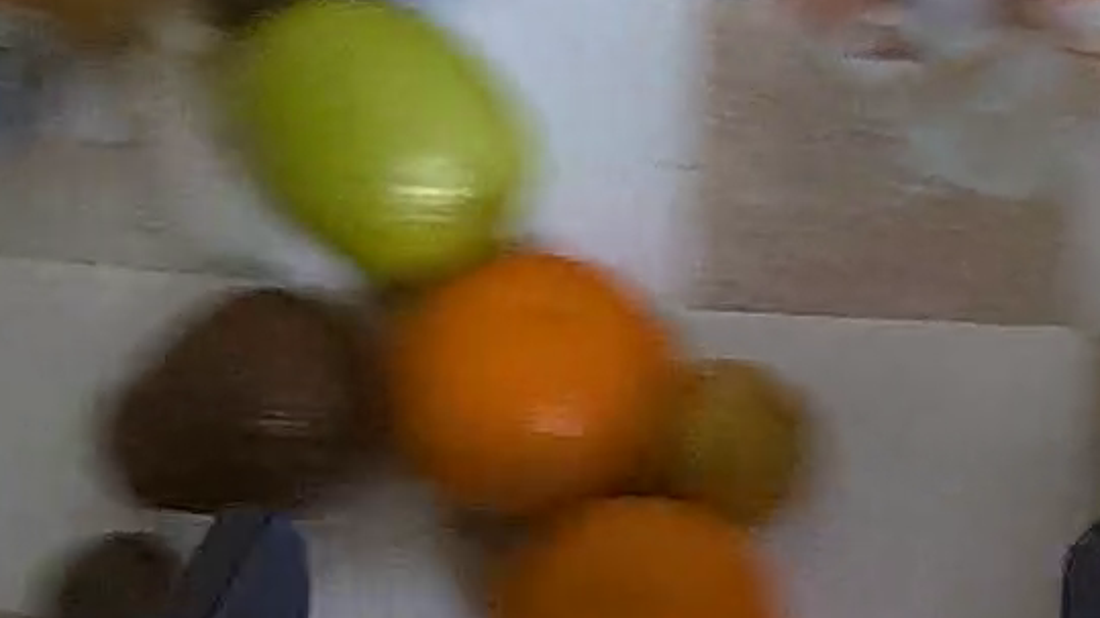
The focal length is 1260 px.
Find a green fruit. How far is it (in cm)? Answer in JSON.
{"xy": [372, 125], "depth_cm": 17.6}
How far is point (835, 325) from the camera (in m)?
0.197
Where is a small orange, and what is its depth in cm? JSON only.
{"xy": [633, 614], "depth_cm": 14.7}
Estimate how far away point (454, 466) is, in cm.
16.2
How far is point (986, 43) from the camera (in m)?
0.218
